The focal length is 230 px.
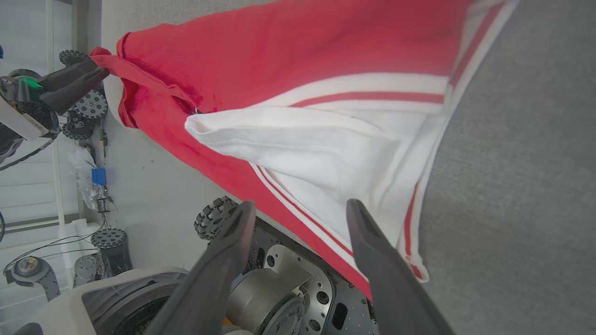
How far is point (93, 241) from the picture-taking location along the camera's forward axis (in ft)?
4.831

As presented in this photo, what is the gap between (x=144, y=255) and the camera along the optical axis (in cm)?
134.6

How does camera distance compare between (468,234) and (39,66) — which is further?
(39,66)

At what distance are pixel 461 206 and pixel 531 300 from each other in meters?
0.045

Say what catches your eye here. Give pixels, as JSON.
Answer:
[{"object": "base plate", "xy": [321, 297]}]

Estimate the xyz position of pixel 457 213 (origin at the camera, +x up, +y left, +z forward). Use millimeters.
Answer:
(-21, -71, 99)

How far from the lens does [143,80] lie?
27.1 centimetres

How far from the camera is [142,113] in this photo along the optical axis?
30.3 cm

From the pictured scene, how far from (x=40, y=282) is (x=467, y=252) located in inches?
82.31

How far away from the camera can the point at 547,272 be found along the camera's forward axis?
0.082 metres

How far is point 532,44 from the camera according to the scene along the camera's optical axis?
7.6 centimetres

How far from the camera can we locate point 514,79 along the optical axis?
0.081 m

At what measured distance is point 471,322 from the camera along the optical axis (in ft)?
0.336

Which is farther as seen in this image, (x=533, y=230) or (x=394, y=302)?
(x=533, y=230)

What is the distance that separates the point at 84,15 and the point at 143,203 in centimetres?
157.8

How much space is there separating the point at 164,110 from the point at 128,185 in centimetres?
147.5

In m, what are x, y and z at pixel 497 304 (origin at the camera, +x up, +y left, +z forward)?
(-0.060, -0.087, 0.094)

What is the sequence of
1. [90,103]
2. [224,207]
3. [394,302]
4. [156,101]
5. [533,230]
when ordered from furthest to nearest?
[90,103]
[224,207]
[156,101]
[533,230]
[394,302]
